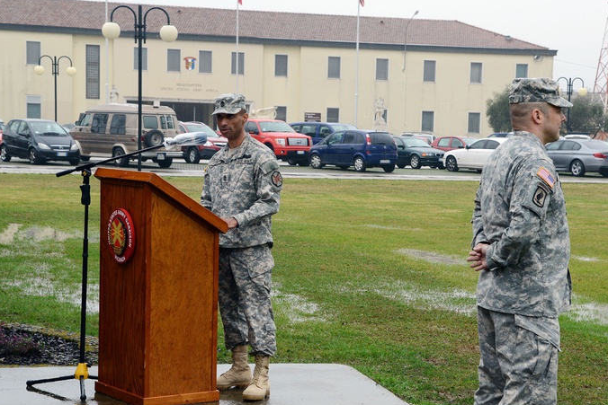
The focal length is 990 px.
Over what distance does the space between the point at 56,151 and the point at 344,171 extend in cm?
1071

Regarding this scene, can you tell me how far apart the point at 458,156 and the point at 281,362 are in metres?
34.4

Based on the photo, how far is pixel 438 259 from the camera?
13.5 metres

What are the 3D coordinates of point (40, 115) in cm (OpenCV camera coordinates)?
(-1822, -603, 6852)

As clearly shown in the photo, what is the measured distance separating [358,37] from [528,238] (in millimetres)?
63779

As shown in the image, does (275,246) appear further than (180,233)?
Yes

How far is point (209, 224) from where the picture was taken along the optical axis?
5.42 m

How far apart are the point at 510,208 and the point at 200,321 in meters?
2.11

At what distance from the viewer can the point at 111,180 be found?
552cm

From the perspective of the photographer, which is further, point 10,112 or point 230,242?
point 10,112

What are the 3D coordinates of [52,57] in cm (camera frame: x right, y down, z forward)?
(-1604, -923, 6326)

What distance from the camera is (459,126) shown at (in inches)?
2925

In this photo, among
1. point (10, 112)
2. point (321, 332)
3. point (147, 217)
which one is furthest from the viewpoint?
point (10, 112)

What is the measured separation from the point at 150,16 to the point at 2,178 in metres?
46.0

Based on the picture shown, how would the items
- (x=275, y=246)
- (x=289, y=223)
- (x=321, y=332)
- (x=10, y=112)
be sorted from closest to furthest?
(x=321, y=332) → (x=275, y=246) → (x=289, y=223) → (x=10, y=112)

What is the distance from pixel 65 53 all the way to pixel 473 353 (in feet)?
211

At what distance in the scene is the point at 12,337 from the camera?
23.9 ft

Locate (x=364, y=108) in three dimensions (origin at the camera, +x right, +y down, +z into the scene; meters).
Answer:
(4.44, -6.89, 72.38)

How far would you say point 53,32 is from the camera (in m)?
68.2

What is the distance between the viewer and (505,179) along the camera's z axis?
4027 mm

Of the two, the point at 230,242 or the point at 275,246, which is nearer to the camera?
the point at 230,242

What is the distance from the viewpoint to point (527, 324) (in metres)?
3.92

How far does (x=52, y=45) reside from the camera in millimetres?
68262
